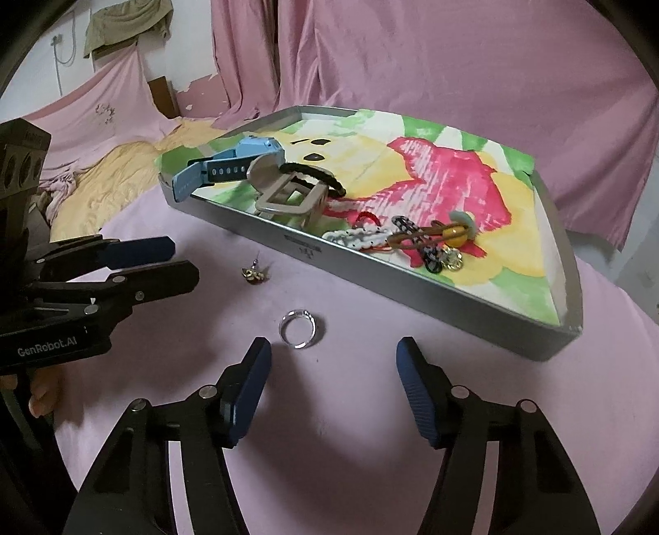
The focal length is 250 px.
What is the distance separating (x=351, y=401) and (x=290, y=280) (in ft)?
0.256

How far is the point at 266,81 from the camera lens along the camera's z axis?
3.479ft

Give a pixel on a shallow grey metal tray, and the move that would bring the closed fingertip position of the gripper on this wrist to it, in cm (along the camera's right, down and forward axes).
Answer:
(412,292), offset (4.0, -2.9, -0.6)

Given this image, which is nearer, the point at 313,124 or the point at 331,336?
the point at 331,336

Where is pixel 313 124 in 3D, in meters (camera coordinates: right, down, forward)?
(-0.026, -0.219, 0.314)

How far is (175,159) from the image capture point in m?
0.199

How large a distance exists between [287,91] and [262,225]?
106.7 cm

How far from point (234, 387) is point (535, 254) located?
22.8 centimetres

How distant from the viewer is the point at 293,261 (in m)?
0.159

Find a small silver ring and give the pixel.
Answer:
(297, 329)

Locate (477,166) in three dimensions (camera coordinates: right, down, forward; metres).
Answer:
(0.166, -0.125, 0.233)

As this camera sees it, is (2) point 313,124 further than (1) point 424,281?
Yes

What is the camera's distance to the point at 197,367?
11.7 centimetres

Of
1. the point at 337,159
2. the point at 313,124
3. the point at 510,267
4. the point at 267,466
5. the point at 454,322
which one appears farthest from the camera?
the point at 313,124

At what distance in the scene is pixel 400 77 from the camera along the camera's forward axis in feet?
2.119

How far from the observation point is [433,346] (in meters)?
0.124

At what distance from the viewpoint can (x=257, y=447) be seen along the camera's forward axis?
0.094 meters

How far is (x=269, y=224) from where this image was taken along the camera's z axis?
0.137m

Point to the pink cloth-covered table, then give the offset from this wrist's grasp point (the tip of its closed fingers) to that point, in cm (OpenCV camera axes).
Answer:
[371, 412], offset (1.7, 2.6, -2.4)

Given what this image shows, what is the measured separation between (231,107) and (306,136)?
1617 millimetres
